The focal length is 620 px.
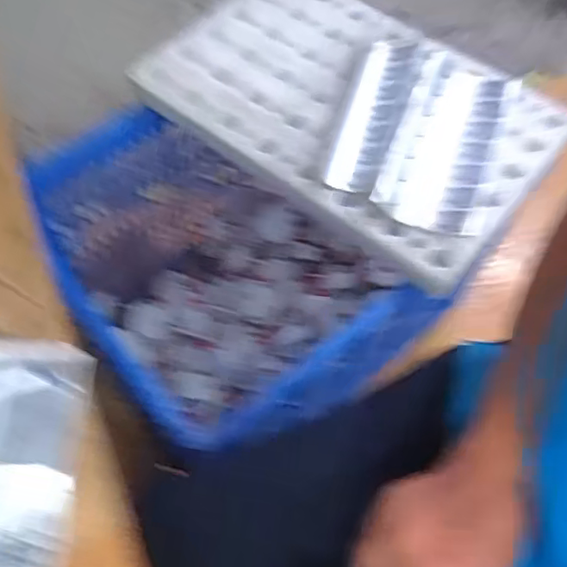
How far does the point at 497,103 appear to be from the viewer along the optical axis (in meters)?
0.911

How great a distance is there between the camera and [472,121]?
2.896 ft

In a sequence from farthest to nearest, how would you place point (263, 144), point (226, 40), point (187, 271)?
point (187, 271) → point (226, 40) → point (263, 144)

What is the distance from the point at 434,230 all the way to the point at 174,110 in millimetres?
409

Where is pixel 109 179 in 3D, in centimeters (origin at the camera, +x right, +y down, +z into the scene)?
(-27.9, -16.6, 99.2)

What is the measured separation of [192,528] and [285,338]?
58.1cm

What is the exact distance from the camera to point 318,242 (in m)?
1.204

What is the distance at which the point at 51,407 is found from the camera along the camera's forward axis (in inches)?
12.54

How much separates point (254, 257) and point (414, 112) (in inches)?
17.29

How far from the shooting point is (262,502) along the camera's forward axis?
0.434m

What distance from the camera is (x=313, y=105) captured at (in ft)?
2.988

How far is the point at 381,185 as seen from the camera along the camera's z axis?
808 mm

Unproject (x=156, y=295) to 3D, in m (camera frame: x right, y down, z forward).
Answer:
(-0.234, 0.021, 1.142)

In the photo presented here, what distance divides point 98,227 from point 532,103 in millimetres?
703

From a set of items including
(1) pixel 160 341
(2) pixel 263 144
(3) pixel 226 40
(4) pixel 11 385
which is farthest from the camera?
(1) pixel 160 341

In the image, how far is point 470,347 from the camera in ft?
1.652

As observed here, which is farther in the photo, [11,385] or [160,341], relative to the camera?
[160,341]

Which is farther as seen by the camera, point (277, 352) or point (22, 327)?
point (277, 352)

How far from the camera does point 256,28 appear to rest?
38.64 inches

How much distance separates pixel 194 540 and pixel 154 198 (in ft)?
2.473

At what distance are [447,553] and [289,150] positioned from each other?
2.053ft

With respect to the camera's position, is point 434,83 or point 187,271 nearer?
point 434,83

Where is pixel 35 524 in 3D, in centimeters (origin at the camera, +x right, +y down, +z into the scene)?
(-11.4, 11.1, 28.7)
